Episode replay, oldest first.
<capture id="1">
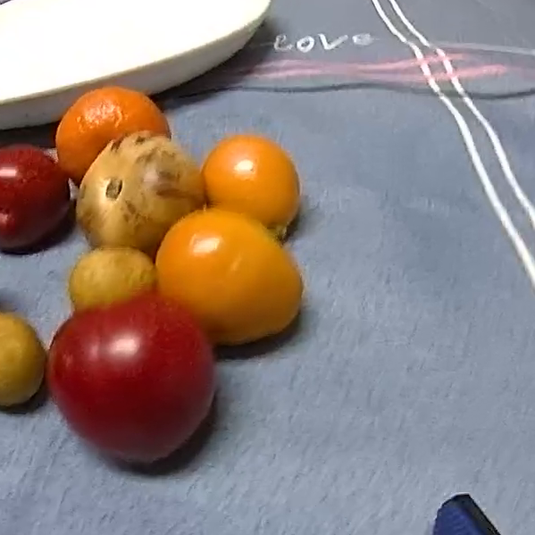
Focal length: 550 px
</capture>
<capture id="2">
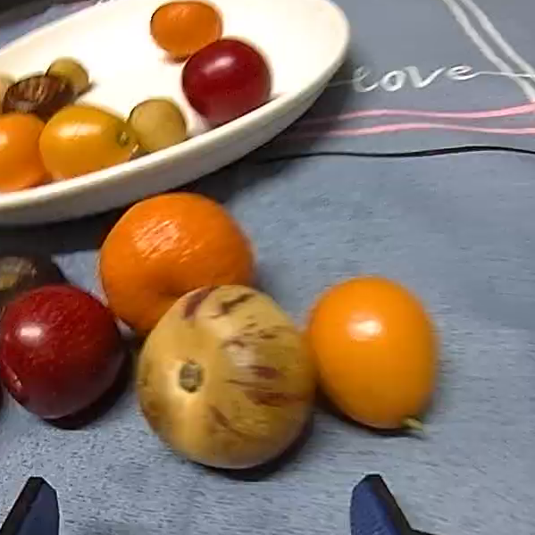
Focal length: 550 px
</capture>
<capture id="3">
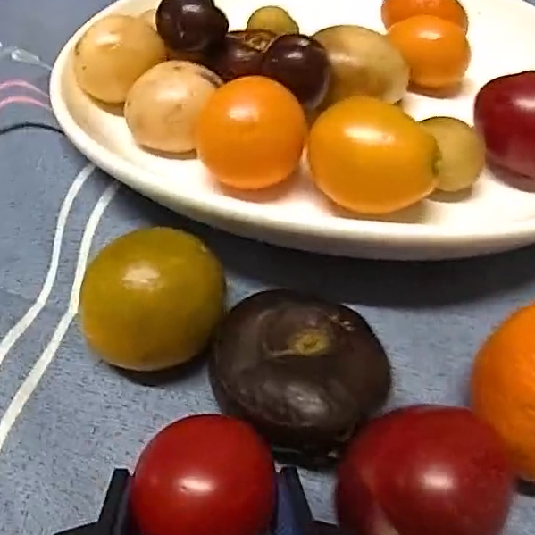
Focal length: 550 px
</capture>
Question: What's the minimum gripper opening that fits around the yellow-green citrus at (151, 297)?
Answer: 0.038 m.

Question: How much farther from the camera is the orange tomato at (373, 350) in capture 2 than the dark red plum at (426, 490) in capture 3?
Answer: 0.031 m.

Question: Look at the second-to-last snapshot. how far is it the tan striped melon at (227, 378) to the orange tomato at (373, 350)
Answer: 0.035 m.

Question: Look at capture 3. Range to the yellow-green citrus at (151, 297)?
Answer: 0.132 m.

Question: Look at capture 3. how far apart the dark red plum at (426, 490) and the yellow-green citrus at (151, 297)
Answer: 0.077 m.

